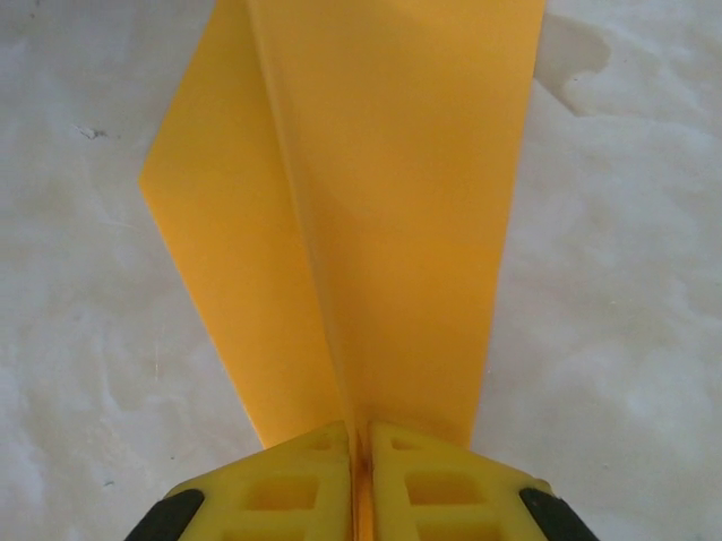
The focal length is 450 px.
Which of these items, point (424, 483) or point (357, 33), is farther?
point (357, 33)

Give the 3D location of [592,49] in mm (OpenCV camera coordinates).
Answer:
(64, -61, 122)

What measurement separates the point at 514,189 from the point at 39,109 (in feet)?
0.45

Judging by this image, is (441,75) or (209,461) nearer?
(209,461)

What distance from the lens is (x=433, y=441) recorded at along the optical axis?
7.9 centimetres

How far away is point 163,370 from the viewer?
4.09 inches

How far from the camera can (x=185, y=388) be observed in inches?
4.03

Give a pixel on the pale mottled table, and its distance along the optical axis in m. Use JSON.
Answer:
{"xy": [633, 283], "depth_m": 0.102}

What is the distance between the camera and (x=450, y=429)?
9.4 centimetres

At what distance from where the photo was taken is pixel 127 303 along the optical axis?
110 millimetres

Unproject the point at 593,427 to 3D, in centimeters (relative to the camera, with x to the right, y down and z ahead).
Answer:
(4.9, 3.3, 9.3)

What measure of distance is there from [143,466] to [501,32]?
0.14 metres

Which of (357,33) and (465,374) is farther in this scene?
(357,33)

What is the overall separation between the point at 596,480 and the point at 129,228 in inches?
4.92

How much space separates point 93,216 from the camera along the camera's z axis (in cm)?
11.8

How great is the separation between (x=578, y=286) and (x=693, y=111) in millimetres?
58

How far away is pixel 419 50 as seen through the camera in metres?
0.12

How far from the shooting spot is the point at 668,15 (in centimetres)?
12.4
